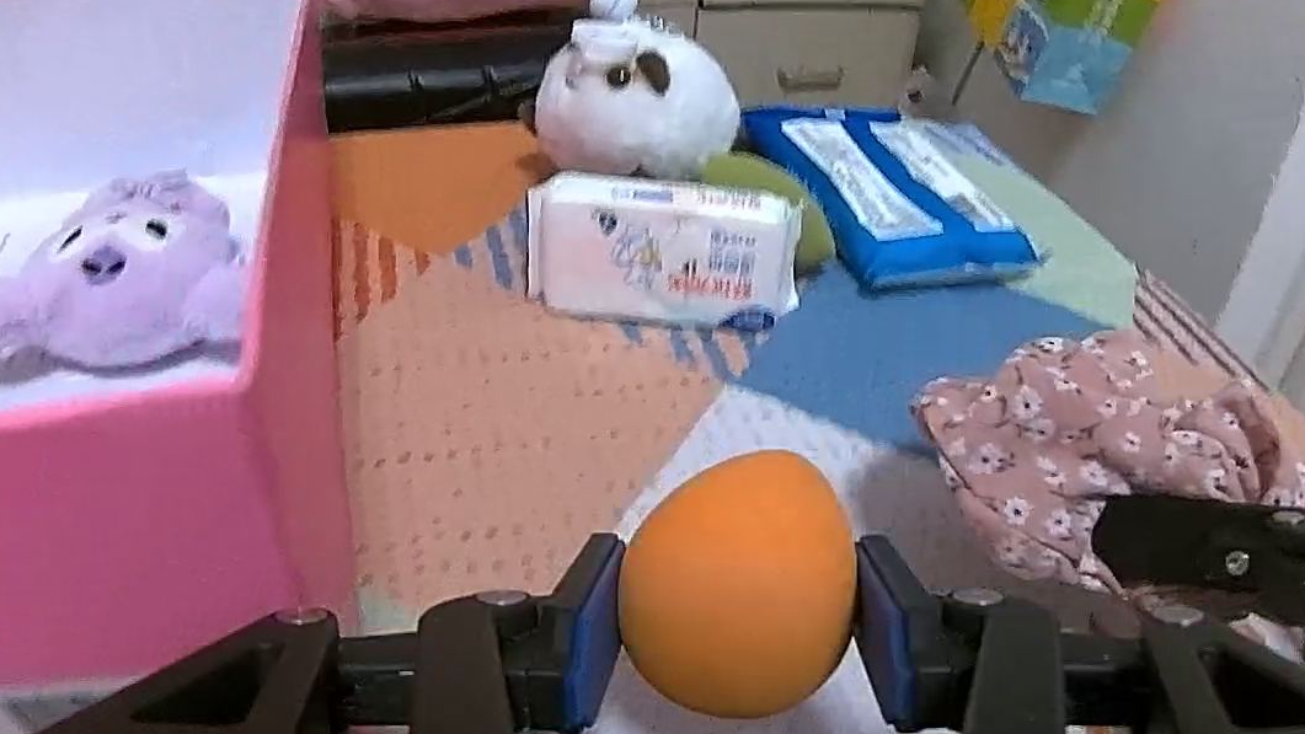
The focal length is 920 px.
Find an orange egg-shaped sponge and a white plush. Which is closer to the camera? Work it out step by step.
Orange egg-shaped sponge: at (737, 583), depth ≈ 12.8 cm
White plush: at (641, 101), depth ≈ 31.6 cm
Comparison: 12.8 < 31.6
Closer to the camera: orange egg-shaped sponge
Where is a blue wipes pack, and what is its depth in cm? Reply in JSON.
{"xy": [897, 193], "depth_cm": 35.8}
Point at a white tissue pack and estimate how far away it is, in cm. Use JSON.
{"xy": [666, 248], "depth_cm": 29.1}
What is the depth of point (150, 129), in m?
0.316
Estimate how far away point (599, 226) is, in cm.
28.8
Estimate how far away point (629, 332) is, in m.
0.300
